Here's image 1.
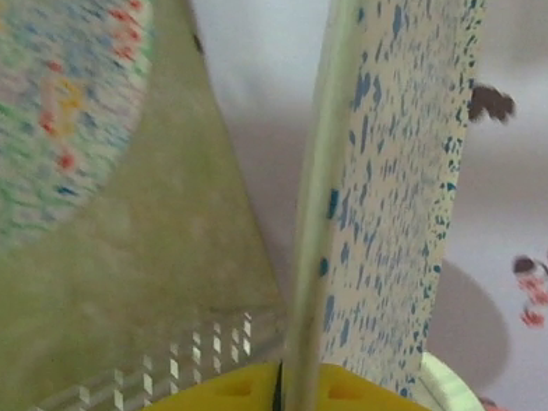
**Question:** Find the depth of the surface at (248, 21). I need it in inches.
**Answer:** 16.1

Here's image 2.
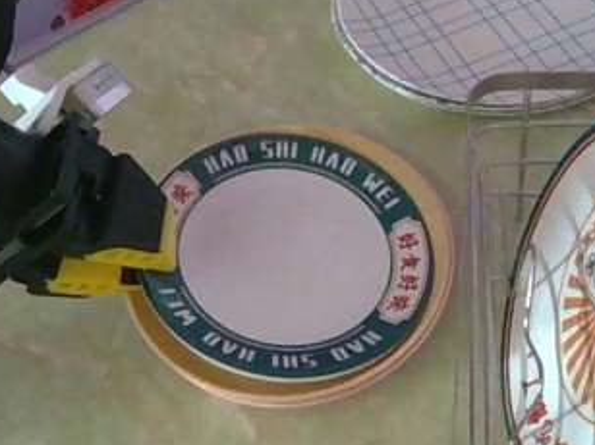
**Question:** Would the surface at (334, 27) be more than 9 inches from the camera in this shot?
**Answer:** Yep

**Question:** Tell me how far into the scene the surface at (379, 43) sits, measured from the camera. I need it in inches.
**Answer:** 22.7

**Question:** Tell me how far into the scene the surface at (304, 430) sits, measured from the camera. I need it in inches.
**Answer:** 17.1

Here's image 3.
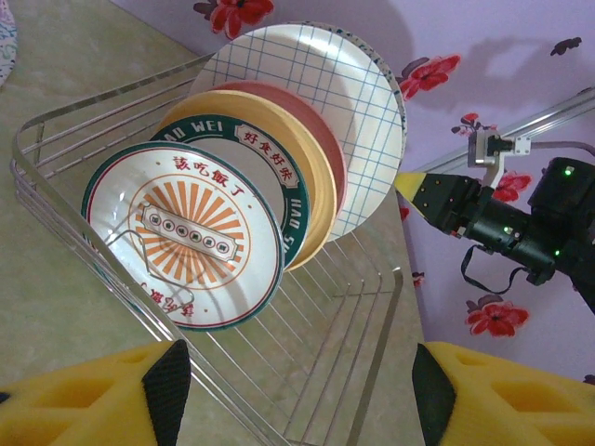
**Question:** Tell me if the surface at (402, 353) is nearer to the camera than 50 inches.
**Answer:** Yep

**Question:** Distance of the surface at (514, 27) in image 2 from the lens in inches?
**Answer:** 22.4

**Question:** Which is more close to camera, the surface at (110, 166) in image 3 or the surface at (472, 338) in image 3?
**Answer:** surface at (110, 166) in image 3

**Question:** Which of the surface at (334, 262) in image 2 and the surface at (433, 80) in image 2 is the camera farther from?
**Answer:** surface at (433, 80) in image 2

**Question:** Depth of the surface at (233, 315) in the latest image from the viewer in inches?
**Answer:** 13.3

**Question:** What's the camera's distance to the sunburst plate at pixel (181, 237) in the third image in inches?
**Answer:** 12.6

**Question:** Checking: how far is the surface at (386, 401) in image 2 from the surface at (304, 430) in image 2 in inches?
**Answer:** 2.0

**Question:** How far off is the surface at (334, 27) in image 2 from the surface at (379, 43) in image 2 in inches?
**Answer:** 1.6

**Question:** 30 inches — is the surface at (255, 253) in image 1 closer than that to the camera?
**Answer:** Yep

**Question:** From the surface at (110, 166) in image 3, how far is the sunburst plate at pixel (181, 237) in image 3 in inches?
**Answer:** 3.2

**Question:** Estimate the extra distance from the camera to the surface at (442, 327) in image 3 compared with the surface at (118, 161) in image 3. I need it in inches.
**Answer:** 20.3

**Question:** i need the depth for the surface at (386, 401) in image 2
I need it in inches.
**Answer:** 17.2

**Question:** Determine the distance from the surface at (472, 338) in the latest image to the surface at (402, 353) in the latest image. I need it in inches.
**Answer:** 7.1

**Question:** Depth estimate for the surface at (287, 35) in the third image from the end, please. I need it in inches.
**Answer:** 16.0

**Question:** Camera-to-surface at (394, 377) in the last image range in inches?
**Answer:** 25.4

